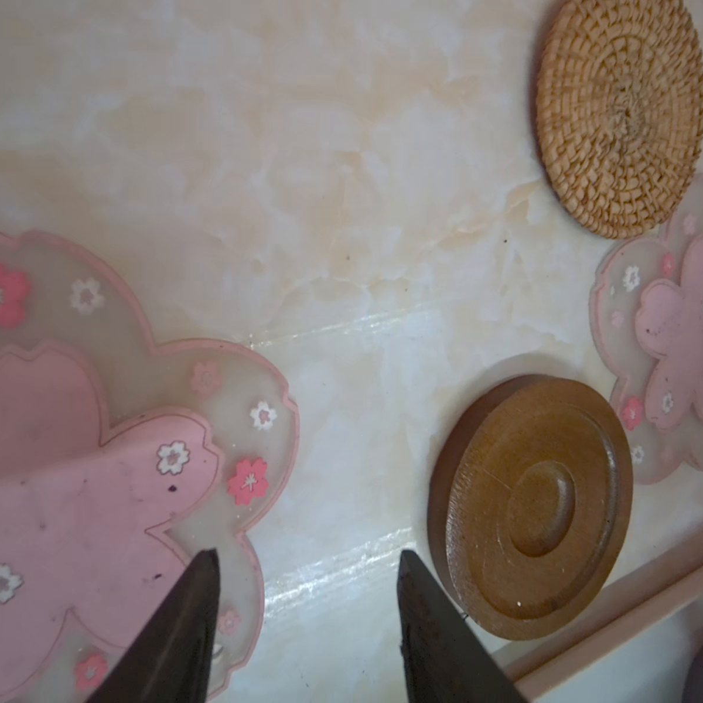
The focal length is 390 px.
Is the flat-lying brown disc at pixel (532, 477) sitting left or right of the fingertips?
right
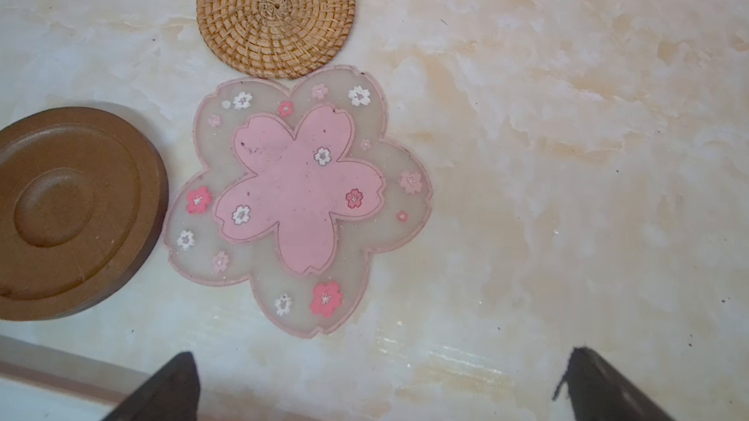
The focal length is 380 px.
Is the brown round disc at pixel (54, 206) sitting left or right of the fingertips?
left
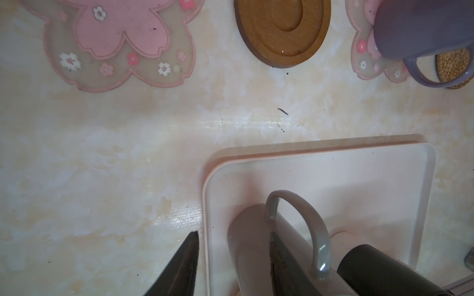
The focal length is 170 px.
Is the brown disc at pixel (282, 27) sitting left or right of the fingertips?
right
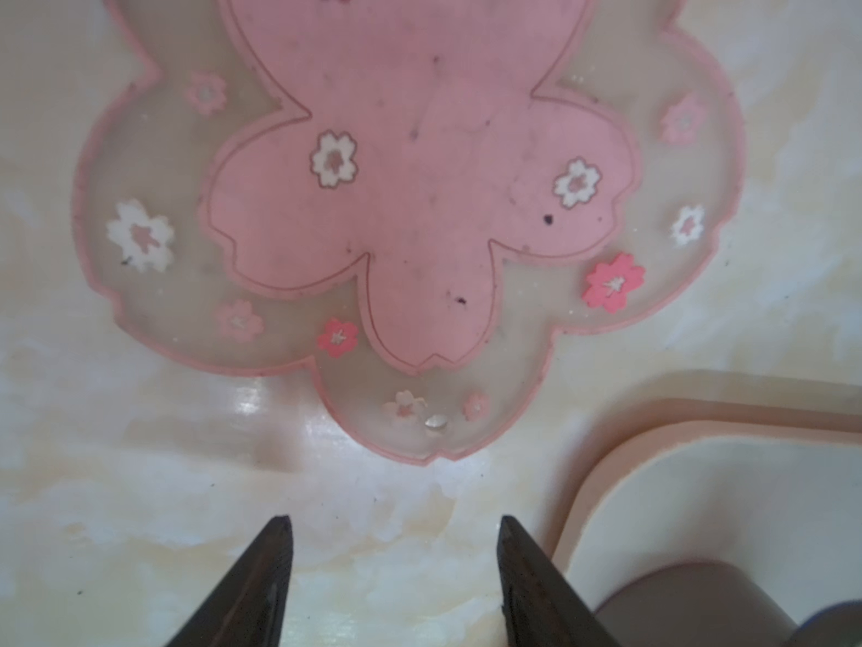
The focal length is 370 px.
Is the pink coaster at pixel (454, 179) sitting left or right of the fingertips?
right
